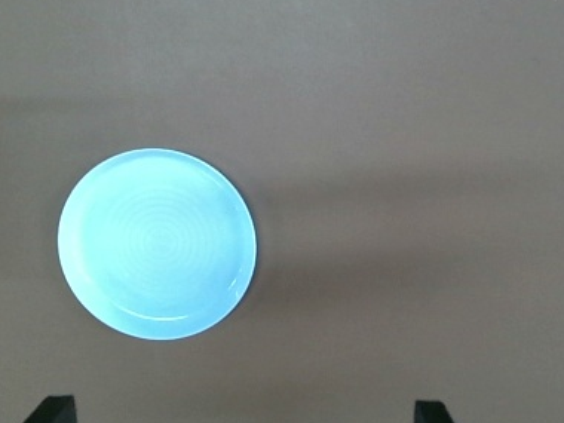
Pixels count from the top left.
width (the plate) ... 18.7 cm
